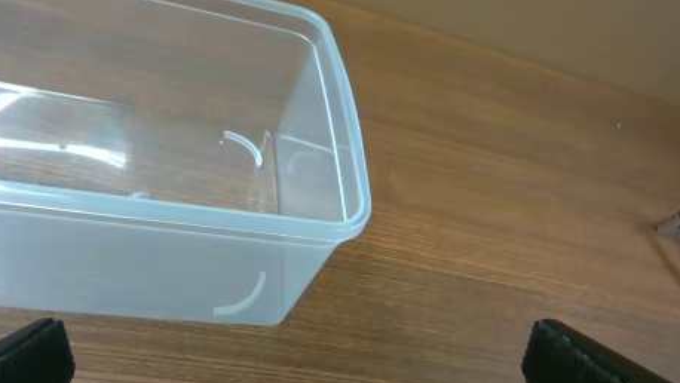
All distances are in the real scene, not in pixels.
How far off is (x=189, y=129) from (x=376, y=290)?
17.1cm

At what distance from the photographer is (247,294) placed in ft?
0.705

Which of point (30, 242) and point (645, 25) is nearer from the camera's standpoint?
point (30, 242)

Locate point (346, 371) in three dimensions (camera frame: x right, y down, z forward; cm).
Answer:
(0.3, 9.4, 25.6)

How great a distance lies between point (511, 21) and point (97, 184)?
0.538 metres

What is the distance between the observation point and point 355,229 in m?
0.188

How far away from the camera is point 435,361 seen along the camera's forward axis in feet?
0.917

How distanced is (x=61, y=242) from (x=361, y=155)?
12.7 cm

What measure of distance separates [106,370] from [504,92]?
19.14 inches

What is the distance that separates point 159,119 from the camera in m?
0.335

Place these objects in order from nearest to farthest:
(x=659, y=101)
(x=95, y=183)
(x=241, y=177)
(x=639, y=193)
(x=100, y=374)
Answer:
1. (x=100, y=374)
2. (x=95, y=183)
3. (x=241, y=177)
4. (x=639, y=193)
5. (x=659, y=101)

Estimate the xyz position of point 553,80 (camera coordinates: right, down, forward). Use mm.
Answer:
(268, -140, 624)

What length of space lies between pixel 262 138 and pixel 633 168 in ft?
1.323

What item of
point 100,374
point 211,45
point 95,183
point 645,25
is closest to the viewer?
point 100,374

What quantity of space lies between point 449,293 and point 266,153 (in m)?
0.157

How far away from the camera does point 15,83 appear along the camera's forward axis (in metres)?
0.310

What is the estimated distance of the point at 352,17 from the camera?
563mm

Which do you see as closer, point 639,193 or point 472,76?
point 639,193

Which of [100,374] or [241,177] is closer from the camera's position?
[100,374]

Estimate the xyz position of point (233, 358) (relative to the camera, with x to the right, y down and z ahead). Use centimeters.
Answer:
(-5.3, 8.3, 23.9)

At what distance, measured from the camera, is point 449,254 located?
343 millimetres

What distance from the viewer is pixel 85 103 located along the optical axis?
1.056 ft

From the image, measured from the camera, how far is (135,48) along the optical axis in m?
0.296
